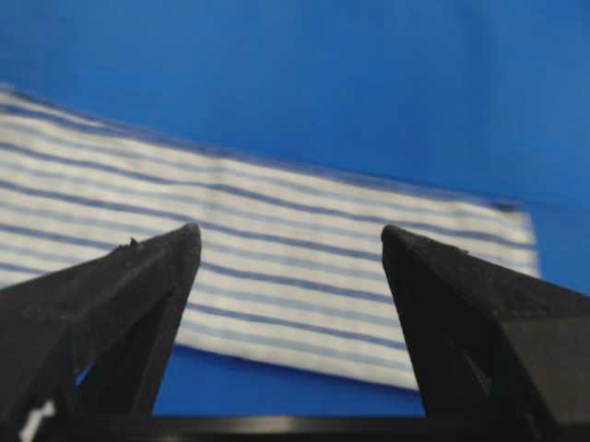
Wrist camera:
Prompt: From where this photo was taken, how far away is the surface at column 257, row 133?
[a] 0.40 m
[b] 0.70 m
Response: a

Prompt: From the camera's viewpoint, is the surface at column 355, row 198 closer in than the surface at column 83, row 308?
[a] Yes
[b] No
Response: b

Prompt: Using depth, how far is the surface at column 355, row 198 from the surface at column 474, row 238?
[a] 0.04 m
[b] 0.08 m
Response: b

Prompt: Distance of the surface at column 440, row 179 from the lens?
[a] 0.12 m
[b] 0.40 m
[c] 0.74 m
[d] 0.22 m
Response: b

Prompt: I want to know how far the surface at column 474, row 238 is from the camera.
[a] 0.87 m
[b] 0.57 m
[c] 0.37 m
[d] 0.25 m
Response: c

Prompt: Which has the larger depth value, the surface at column 149, row 354 or the surface at column 120, row 70?
[a] the surface at column 120, row 70
[b] the surface at column 149, row 354
Response: a

Prompt: how far apart the surface at column 257, row 133 and the surface at column 120, row 70
[a] 0.26 m
[b] 0.17 m
[c] 0.11 m
Response: c

Prompt: how far is the surface at column 83, row 308 from the surface at column 440, row 179 in real life
[a] 1.64 m
[b] 0.34 m
[c] 0.75 m
Response: b

